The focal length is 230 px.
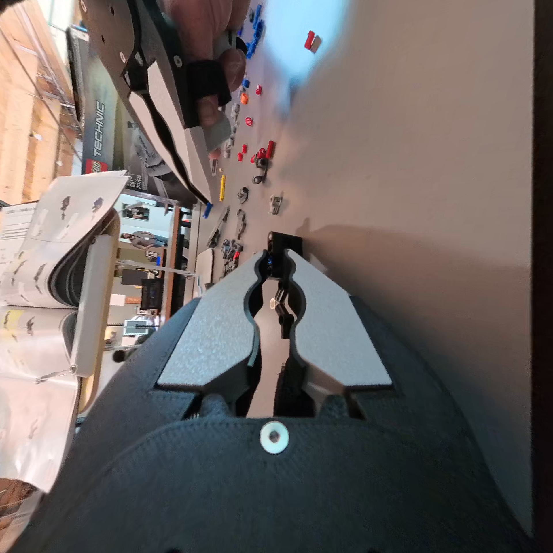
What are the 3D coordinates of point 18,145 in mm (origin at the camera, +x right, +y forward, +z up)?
(-4760, 4272, 2411)

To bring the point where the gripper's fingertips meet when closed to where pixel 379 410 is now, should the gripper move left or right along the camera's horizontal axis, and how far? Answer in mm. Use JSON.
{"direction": "right", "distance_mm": 25}

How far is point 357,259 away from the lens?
0.383 ft

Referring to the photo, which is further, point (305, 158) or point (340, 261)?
point (305, 158)

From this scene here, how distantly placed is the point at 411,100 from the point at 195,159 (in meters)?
0.157

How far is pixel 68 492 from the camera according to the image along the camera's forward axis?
4.5cm

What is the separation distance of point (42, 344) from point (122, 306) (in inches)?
185.57

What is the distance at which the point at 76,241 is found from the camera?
0.336m

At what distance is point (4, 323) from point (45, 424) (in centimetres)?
17.4

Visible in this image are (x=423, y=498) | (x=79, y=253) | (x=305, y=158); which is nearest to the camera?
(x=423, y=498)

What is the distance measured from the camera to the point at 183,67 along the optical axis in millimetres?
158

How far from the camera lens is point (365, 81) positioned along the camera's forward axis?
124 mm

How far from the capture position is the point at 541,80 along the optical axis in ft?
0.213

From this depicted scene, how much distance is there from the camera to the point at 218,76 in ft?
0.576

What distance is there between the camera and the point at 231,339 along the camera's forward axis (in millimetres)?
76

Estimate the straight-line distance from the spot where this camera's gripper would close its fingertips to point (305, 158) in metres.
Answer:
0.075

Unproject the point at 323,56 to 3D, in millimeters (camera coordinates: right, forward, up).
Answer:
(32, 161, 153)

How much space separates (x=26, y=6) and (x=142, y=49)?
6.505 m

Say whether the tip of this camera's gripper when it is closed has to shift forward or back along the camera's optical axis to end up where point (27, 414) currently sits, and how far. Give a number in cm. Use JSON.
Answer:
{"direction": "forward", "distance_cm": 20.0}

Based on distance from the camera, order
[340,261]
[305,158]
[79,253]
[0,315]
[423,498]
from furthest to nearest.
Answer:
1. [0,315]
2. [79,253]
3. [305,158]
4. [340,261]
5. [423,498]

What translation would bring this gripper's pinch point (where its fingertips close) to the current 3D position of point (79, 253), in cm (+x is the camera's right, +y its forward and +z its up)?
(-29.5, 19.6, 1.8)

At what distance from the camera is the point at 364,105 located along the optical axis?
0.123 meters

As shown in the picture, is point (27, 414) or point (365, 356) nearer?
point (365, 356)

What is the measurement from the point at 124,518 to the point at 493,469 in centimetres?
9.2

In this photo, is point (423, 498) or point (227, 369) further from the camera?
point (227, 369)

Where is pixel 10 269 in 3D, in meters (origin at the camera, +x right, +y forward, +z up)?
(-0.446, 0.389, 0.012)
